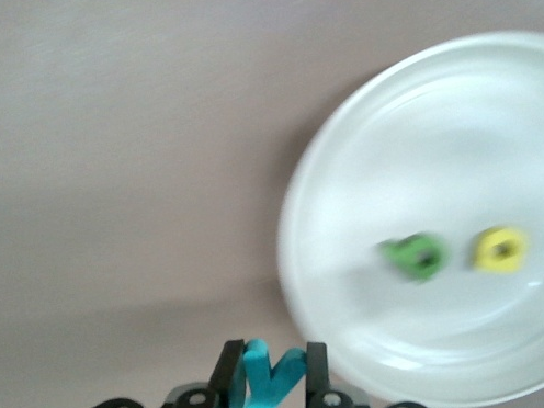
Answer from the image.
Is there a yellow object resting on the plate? Yes, a yellow object is resting on the plate.
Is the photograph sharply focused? No, the photograph is somewhat blurry, particularly around the small objects on the dish.
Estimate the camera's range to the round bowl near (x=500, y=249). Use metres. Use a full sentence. Relative to the camera, the round bowl near (x=500, y=249) sits at a depth of 0.229 m.
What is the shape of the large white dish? Round
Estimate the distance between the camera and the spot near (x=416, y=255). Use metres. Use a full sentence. The distance from the camera to the spot near (x=416, y=255) is 0.225 m.
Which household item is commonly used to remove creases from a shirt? A clothes iron
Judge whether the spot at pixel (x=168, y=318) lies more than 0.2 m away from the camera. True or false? true
